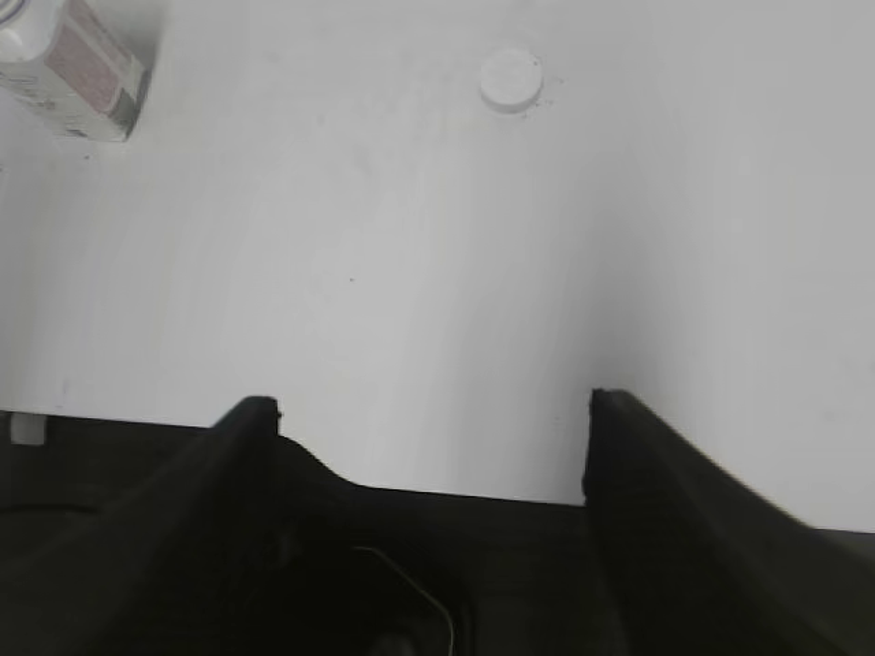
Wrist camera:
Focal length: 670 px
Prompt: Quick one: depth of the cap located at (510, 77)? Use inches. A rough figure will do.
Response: 17 inches

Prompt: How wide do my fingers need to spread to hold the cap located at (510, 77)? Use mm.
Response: 40 millimetres

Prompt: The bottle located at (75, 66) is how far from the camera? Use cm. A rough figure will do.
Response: 37 centimetres

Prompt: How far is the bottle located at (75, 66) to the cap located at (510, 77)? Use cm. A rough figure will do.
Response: 25 centimetres

